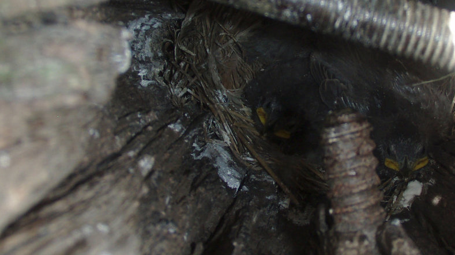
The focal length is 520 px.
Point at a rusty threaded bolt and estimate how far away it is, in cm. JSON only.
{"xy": [333, 6], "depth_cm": 12.0}
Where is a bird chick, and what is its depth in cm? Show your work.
Location: (386, 102)
Endpoints: (318, 49), (438, 139)
Span in pixels = sqrt((438 - 318)^2 + (139 - 49)^2) = 150 px
Physical span: about 4.8 cm
Depth = focal length * physical span / span in pixels = 520 * 4.8 / 150 = 16.6 cm
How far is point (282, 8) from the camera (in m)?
0.120
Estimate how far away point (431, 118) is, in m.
0.162
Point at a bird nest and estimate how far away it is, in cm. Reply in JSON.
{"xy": [311, 68], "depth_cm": 17.2}
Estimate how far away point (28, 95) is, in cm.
9.0
